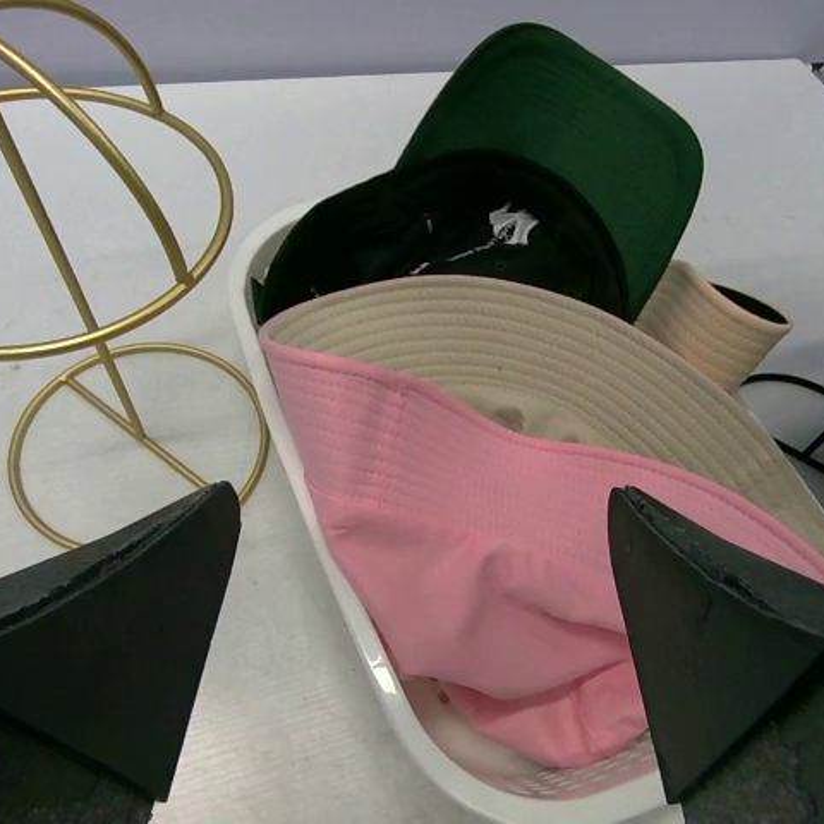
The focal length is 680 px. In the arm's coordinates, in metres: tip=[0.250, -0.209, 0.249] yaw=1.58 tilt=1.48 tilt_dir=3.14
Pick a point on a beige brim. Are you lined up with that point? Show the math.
Beige brim: at (498, 344)
Where the gripper would land if it went straight down: (376, 666)
Error right in the image ≈ 0.052 m
Error up in the image ≈ 0.165 m
Image right, in the arm's axes = (cos(yaw), sin(yaw)) = (cos(1.58), sin(1.58)) = (-0.009, 1.000)
Image up, in the arm's axes = (-sin(yaw), cos(yaw)) = (-1.000, -0.009)
Move = error right × image right + error up × image up = 0.052 × (-0.009, 1.000) + 0.165 × (-1.000, -0.009) = (-0.165, 0.051) m
New position = tip + move = (0.250, -0.209) + (-0.165, 0.051) = (0.085, -0.158) m
Distance to move = √((-0.165)² + 0.051²) = 0.173 m
Lined up (within 0.02 m)? 0.173 ≥ 0.02, so no
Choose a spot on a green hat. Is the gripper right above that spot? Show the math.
Green hat: at (529, 95)
Where the gripper would land if it went straight down: (376, 666)
Error right in the image ≈ 0.060 m
Error up in the image ≈ 0.305 m
Image right, in the arm's axes = (cos(yaw), sin(yaw)) = (cos(1.58), sin(1.58)) = (-0.009, 1.000)
Image up, in the arm's axes = (-sin(yaw), cos(yaw)) = (-1.000, -0.009)
Move = error right × image right + error up × image up = 0.060 × (-0.009, 1.000) + 0.305 × (-1.000, -0.009) = (-0.306, 0.057) m
New position = tip + move = (0.250, -0.209) + (-0.306, 0.057) = (-0.056, -0.152) m
Distance to move = √((-0.306)² + 0.057²) = 0.311 m
Lined up (within 0.02 m)? 0.311 ≥ 0.02, so no
